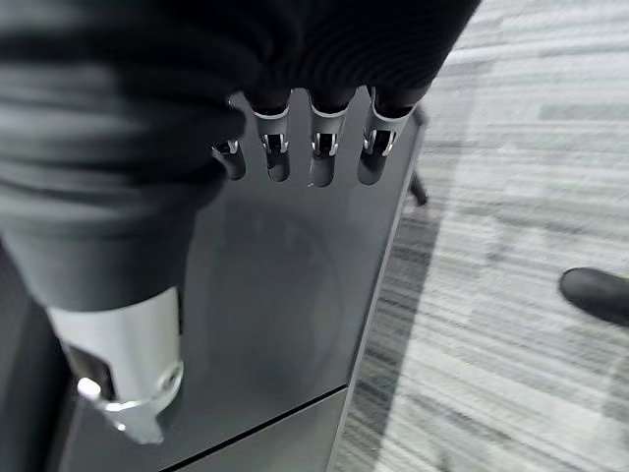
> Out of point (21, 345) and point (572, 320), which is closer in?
point (21, 345)
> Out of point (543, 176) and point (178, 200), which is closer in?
point (178, 200)
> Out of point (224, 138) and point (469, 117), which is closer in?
point (224, 138)
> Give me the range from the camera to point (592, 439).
0.450 meters
